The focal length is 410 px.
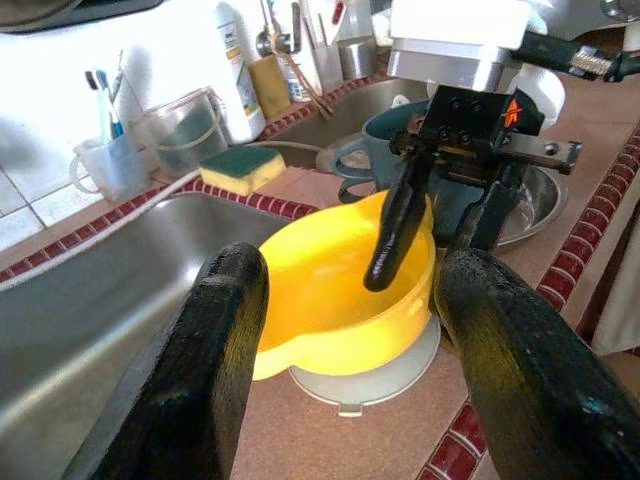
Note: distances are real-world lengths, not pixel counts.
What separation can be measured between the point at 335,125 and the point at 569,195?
19.73 inches

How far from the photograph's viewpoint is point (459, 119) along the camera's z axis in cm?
18.4

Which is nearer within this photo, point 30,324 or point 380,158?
point 380,158

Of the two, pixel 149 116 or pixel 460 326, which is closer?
pixel 460 326

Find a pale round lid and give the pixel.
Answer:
(350, 384)

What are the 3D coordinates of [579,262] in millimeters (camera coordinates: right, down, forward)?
(174, 17, 271)

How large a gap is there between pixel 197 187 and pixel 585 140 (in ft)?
1.469

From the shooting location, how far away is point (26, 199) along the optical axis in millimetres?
510

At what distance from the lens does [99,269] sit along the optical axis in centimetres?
50.2

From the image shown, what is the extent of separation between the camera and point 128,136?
1.718ft

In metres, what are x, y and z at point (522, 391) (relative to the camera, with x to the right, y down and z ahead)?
(0.032, 0.025, 0.065)

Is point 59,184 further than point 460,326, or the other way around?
point 59,184

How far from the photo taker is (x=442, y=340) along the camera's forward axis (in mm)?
238

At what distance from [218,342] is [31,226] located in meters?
0.580

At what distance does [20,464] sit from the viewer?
0.426m

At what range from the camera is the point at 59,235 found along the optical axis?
51.1 centimetres

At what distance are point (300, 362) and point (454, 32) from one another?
0.513ft

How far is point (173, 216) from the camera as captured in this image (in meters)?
0.545
